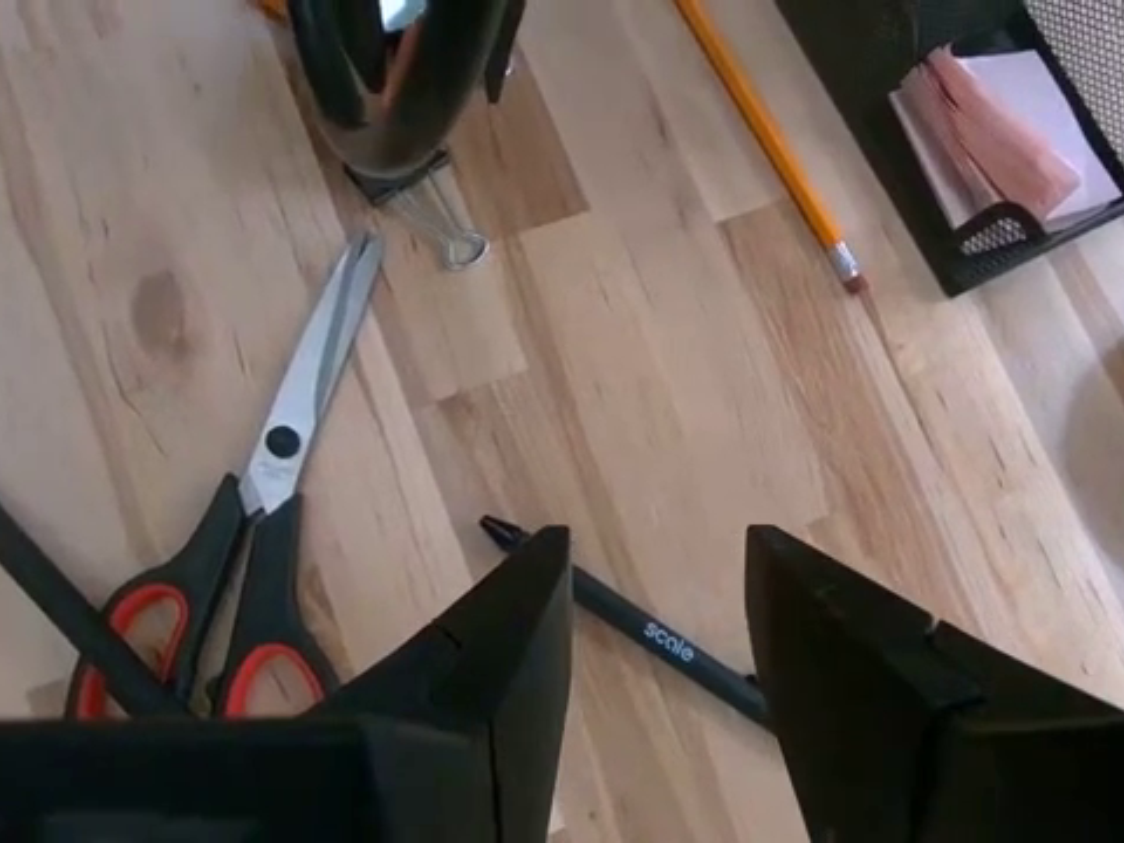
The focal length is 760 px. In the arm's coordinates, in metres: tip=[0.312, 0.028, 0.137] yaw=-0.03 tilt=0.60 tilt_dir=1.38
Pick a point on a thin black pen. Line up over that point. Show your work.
Thin black pen: at (652, 631)
Going straight down, the gripper lands at: (579, 581)
Error right in the picture: about 0.023 m
Error up in the picture: about -0.015 m
Picture right, in the arm's axes = (cos(yaw), sin(yaw)) = (cos(-0.03), sin(-0.03)) = (1.000, -0.030)
Picture up, in the arm's axes = (-sin(yaw), cos(yaw)) = (0.030, 1.000)
Move = error right * picture right + error up * picture up = 0.023 * (1.000, -0.030) + (-0.015) * (0.030, 1.000) = (0.023, -0.016) m
Target = tip + move = (0.312, 0.028) + (0.023, -0.016) = (0.335, 0.012) m
Length of the move = sqrt(0.023^2 + (-0.016)^2) = 0.028 m
Lined up to begin with (within 0.02 m)? 0.028 >= 0.02, so no
